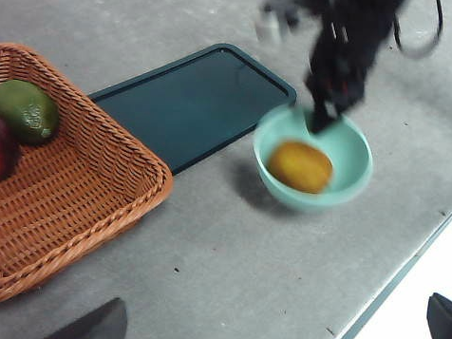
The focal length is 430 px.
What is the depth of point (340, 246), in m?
0.467
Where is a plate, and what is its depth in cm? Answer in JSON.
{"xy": [197, 100], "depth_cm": 57.4}
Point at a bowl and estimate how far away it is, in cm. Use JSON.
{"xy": [357, 157], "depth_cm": 47.8}
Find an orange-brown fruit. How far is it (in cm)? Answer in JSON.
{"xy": [300, 165], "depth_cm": 45.8}
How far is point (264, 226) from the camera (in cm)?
46.7
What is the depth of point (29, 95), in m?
0.443
